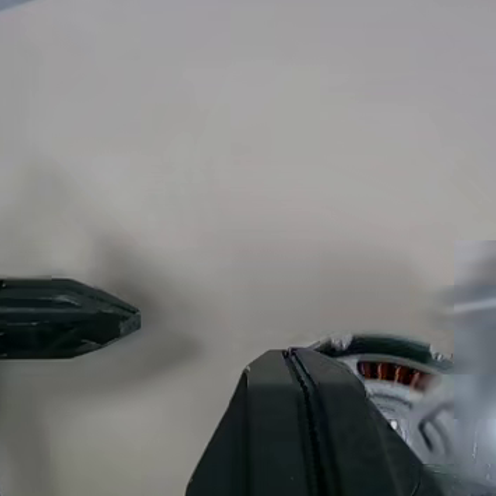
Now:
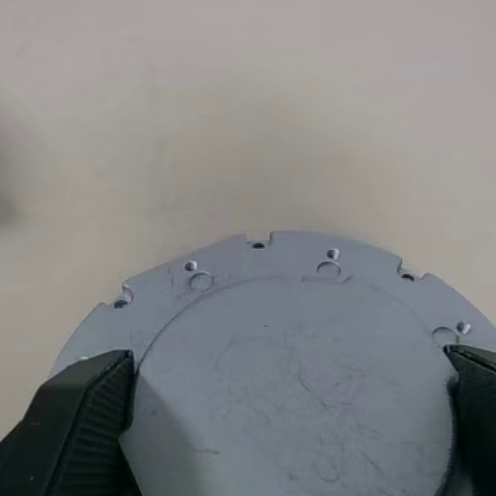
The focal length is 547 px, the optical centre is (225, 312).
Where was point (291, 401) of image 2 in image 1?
[407, 432]
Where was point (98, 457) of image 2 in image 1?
on the gripper
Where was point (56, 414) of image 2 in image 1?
on the gripper
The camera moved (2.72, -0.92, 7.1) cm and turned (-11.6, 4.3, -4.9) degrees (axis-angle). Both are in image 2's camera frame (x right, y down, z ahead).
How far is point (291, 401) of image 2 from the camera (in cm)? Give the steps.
In image 1: (407, 432)
Lens distortion: small
With the camera's turn undone = (407, 432) rotated by (11.6, -4.3, 4.9) degrees = (353, 331)
Shift in y = 331 - 401 = -70 px
Pixels from centre = 331 - 312 = 19 px
Depth = (focal length * move down - pixels from centre * move ahead) / shift = (547 * (-0.92) - 19 * 7.1) / (-70) = (-503.24 - 134.9) / (-70) = -638.14 / (-70) = 9.1 cm
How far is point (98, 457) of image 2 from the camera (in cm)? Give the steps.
In image 1: it moves with the camera, so can't triangulate
Estimated depth ~ 7.7 cm
